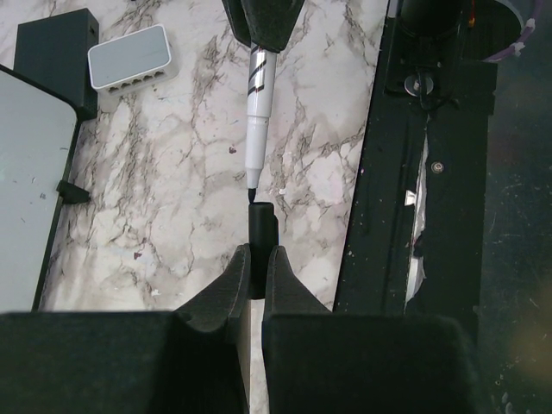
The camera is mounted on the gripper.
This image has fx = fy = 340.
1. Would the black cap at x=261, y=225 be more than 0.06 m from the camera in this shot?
Yep.
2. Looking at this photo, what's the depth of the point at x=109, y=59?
0.414 m.
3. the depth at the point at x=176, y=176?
0.378 m.
